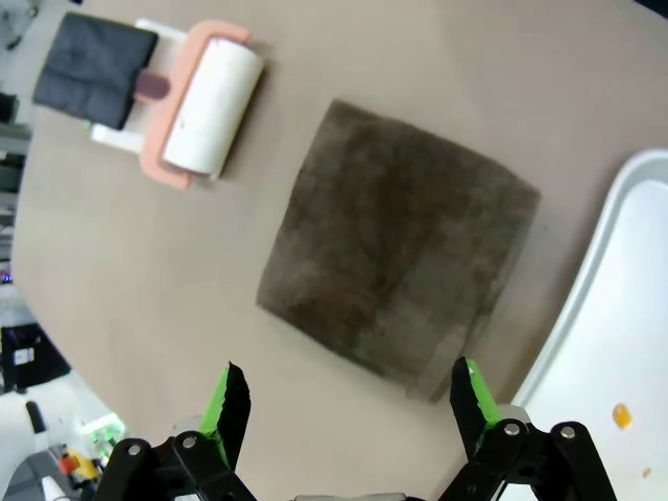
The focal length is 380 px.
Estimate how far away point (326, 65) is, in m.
0.278
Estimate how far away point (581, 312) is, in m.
0.209
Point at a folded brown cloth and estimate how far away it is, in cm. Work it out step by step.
Location: (397, 244)
Edges: (345, 357), (442, 137)
Size in the image = sqrt((442 - 345)^2 + (357 - 137)^2) = 240 px
True size ≈ 16.3 cm
Depth = focal length * true size / size in the image = 380 * 16.3 / 240 = 25.8 cm
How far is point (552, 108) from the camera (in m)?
0.215
